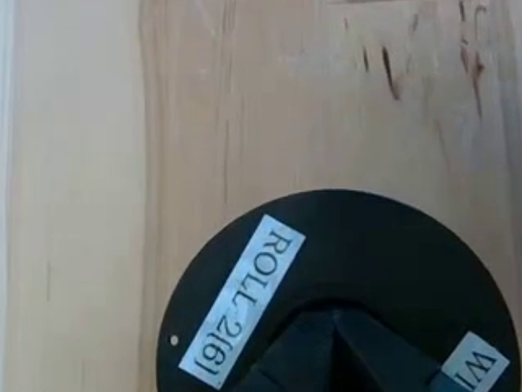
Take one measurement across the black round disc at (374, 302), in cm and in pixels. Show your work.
True size ≈ 7.2 cm
Edges: (166, 311), (501, 297)
Apparent size = √((501 − 166)² + (311 − 297)²) = 335 px
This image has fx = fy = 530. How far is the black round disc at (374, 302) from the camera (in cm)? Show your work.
Depth = focal length × true size / apparent size = 530 × 7.2 / 335 = 11.4 cm
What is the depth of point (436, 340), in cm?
10.9
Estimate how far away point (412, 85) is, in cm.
13.5
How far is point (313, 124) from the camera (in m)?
0.135
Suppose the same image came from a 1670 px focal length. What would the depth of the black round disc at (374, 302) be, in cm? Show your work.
Depth = focal length × true size / apparent size = 1670 × 7.2 / 335 = 35.9 cm
